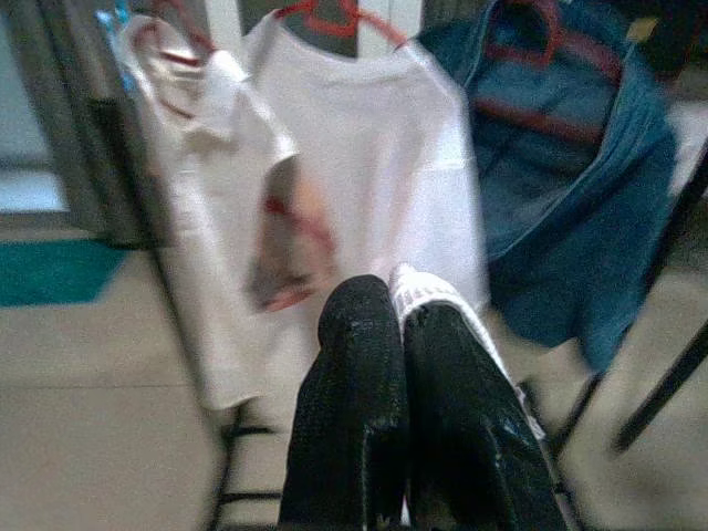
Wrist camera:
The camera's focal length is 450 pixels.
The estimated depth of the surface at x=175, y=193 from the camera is 507 mm.
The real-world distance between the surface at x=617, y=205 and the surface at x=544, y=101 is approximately 127 mm.
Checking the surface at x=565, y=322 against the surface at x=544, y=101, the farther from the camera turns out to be the surface at x=565, y=322.
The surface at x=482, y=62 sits 462 mm from the camera.
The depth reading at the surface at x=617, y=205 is 444 mm.
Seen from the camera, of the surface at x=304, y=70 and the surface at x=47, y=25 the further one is the surface at x=47, y=25.
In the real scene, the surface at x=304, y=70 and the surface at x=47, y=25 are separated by 838 mm, point to point.
